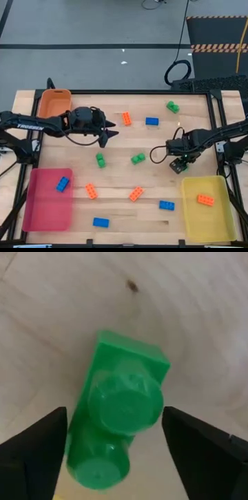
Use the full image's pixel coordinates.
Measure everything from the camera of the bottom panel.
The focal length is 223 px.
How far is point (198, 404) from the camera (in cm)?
11.9
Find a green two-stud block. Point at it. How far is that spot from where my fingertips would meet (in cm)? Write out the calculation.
Where the fingertips would meet: pixel (115, 414), depth ≈ 10.9 cm
Green two-stud block: pixel (116, 404), depth ≈ 8.1 cm
Forward = object depth - fingertip depth = 8.1 - 10.9 = -2.8 cm
Right of the fingertips ≈ -0.2 cm
Down from the fingertips ≈ -0.8 cm
Distance = sqrt(forward^2 + right^2 + down^2) = sqrt((-2.8)^2 + (-0.2)^2 + (-0.8)^2) = 2.9 cm
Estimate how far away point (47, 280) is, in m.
0.098
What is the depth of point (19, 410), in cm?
12.6
